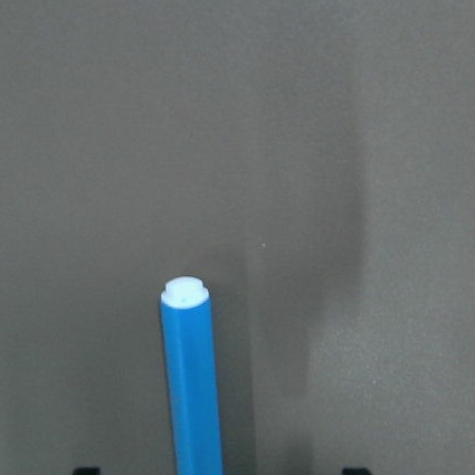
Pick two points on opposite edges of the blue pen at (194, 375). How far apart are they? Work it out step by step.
Actual size ~ 1.6 cm
Edges: (168, 378), (215, 374)
Size in the image = sqrt((215 - 168)**2 + (378 - 374)**2) = 47 px
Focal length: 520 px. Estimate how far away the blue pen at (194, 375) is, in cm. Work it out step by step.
Distance from the camera = focal length * actual size / size in the image = 520 * 1.6 / 47 = 17.7 cm
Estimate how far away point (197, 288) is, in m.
0.167
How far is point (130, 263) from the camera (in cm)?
17.6
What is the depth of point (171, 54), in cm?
16.1
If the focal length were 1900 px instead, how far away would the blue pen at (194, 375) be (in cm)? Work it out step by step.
Distance from the camera = focal length * actual size / size in the image = 1900 * 1.6 / 47 = 64.7 cm
